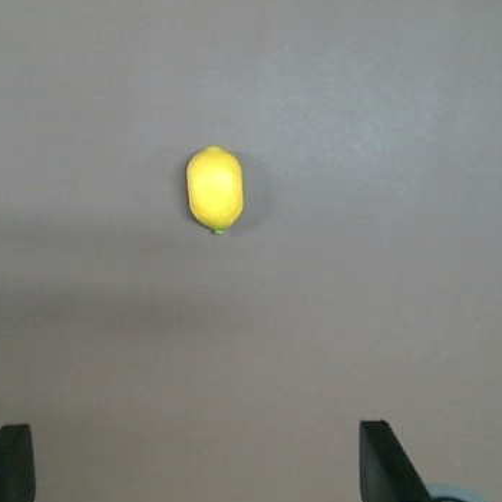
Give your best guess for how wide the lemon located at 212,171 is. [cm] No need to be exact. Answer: 6
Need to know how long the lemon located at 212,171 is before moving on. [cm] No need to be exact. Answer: 9
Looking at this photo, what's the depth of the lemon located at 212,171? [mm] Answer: 556
